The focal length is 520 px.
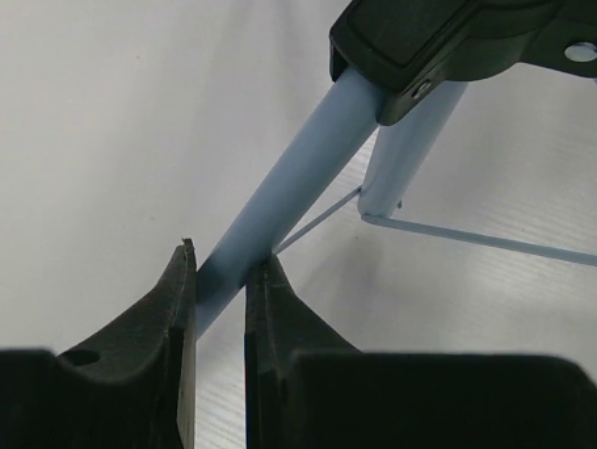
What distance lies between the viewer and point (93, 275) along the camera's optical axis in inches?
12.39

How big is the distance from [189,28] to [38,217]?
0.547 ft

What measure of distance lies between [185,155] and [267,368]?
0.278 meters

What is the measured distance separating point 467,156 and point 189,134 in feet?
0.584

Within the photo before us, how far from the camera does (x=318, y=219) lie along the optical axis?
12.54 inches

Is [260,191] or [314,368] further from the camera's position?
[260,191]

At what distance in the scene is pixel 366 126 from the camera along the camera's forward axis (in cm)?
10.4

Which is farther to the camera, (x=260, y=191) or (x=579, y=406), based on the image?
(x=260, y=191)

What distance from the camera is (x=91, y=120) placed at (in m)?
0.339

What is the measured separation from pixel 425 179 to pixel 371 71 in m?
0.239

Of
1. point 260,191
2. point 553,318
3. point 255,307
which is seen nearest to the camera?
point 255,307

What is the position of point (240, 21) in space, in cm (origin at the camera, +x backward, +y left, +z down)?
(-35.3, 4.1, -14.3)

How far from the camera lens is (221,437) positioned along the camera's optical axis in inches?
11.47

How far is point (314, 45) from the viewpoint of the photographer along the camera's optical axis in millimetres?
347

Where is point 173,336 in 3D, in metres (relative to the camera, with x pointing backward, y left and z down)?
(-0.085, 0.021, 0.019)

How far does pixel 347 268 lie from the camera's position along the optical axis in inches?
12.28

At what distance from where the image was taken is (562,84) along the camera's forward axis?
13.22 inches

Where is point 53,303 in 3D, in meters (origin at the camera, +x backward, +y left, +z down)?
(-0.311, 0.154, 0.050)

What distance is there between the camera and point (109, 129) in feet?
1.106

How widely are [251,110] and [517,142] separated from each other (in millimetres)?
169

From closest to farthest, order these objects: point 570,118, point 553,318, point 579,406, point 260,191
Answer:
point 579,406 < point 260,191 < point 553,318 < point 570,118

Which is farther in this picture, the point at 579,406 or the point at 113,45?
the point at 113,45

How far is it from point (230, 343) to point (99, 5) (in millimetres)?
261
